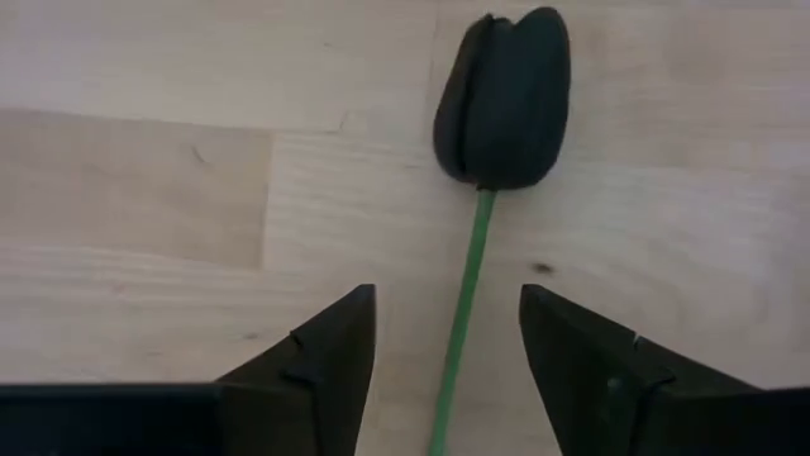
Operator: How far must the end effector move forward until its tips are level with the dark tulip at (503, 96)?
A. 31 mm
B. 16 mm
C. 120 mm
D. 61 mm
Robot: B. 16 mm
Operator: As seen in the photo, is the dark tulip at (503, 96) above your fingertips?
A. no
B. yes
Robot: B. yes
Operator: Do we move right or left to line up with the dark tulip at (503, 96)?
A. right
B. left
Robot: A. right
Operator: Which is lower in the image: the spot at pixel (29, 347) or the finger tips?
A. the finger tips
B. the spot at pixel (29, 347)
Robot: B. the spot at pixel (29, 347)
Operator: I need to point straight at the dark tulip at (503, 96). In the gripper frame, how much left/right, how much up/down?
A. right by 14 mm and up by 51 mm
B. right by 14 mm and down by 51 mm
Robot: A. right by 14 mm and up by 51 mm
